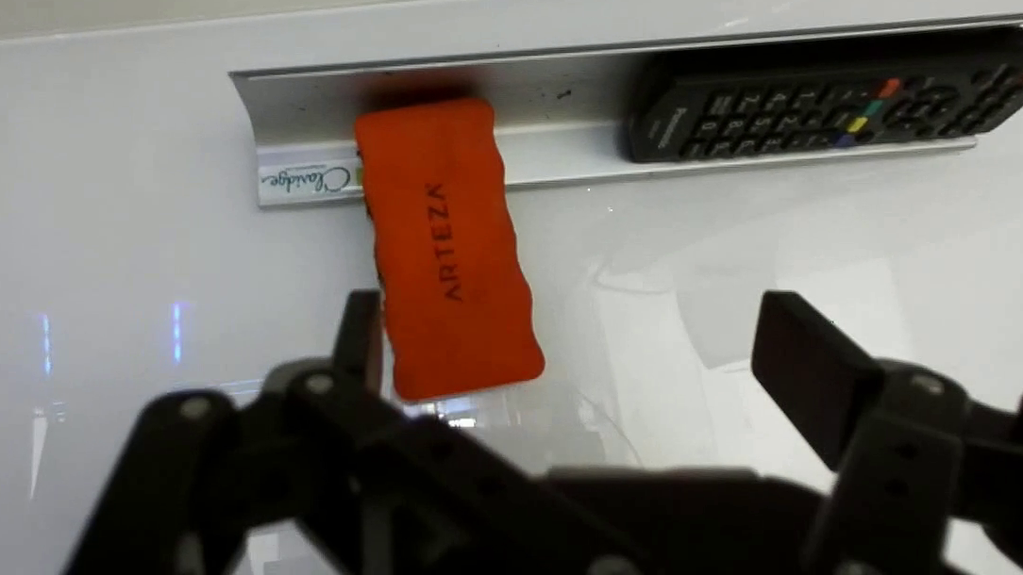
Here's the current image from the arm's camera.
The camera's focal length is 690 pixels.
1. If some code reports x(the ledge @ x=309, y=113) > x(the black remote @ x=809, y=99) for this photo, which way across the image, right or left, does its x-axis run?
Left.
2. If the black remote @ x=809, y=99 is tapped gently on its left side as the camera sees it, so it shifts a bit, are the ledge @ x=309, y=113 and the black remote @ x=809, y=99 closer together or further apart afterwards?
Further apart.
